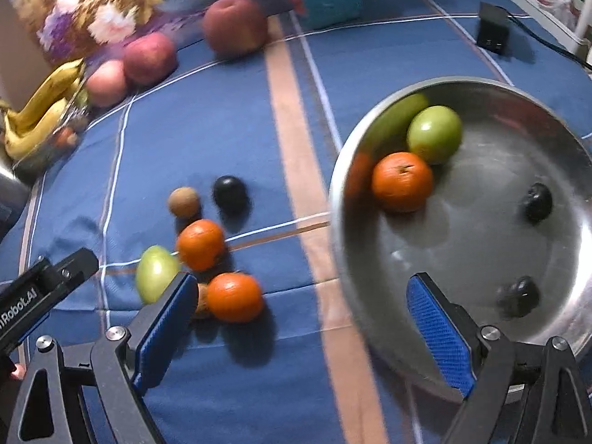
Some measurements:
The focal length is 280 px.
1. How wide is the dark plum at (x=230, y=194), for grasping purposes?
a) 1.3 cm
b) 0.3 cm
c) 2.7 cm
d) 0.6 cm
c)
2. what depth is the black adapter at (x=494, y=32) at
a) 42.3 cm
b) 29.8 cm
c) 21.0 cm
c)
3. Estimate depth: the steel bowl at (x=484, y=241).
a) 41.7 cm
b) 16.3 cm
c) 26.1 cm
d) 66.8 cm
b)
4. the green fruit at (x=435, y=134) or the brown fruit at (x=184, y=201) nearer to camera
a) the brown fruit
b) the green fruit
b)
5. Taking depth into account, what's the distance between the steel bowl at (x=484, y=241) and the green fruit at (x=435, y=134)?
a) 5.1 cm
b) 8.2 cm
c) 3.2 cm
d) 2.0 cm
b)
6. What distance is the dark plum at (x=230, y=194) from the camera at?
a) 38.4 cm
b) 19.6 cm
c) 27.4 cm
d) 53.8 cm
b)
